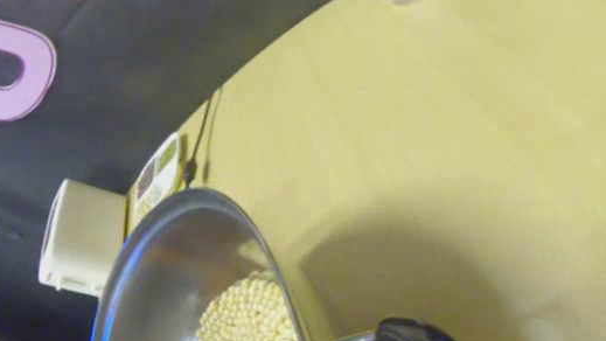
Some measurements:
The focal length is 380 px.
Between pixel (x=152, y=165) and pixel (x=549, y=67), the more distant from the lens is pixel (x=152, y=165).
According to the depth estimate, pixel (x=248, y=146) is 0.52 metres from the camera.
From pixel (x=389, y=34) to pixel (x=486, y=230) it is 0.32 metres.
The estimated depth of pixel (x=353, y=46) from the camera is 0.48 metres.
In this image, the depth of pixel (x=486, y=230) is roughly 0.24 metres.
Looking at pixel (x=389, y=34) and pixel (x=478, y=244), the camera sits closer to pixel (x=478, y=244).
